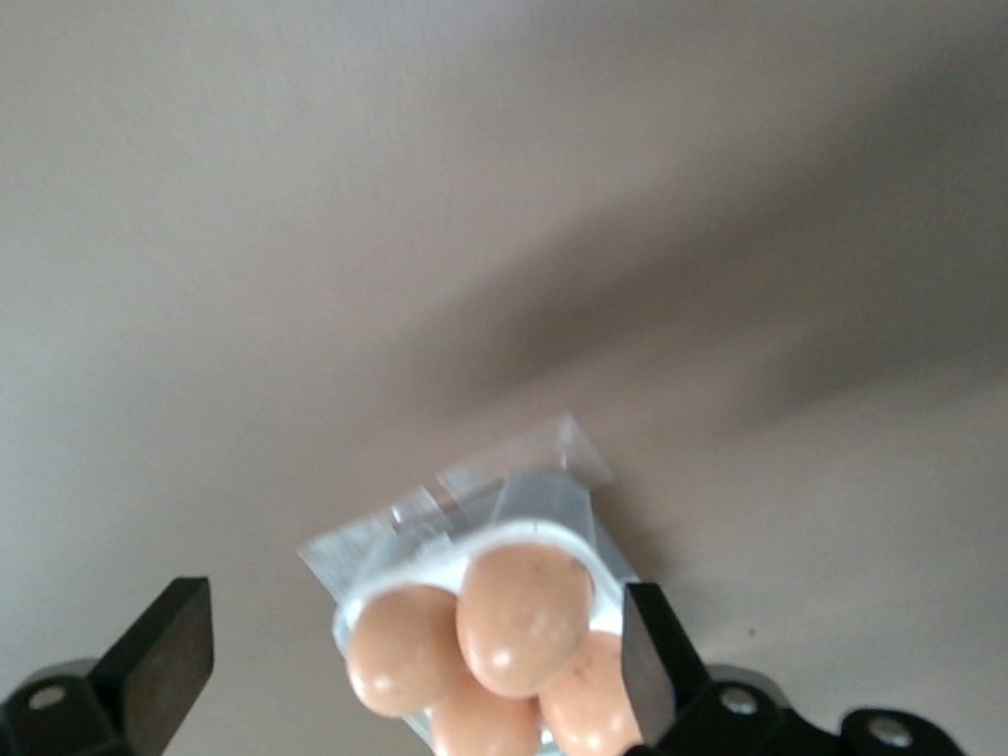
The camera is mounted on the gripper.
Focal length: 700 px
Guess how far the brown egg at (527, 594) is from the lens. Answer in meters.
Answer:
0.210 m
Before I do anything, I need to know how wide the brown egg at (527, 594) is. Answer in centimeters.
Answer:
3.9 cm
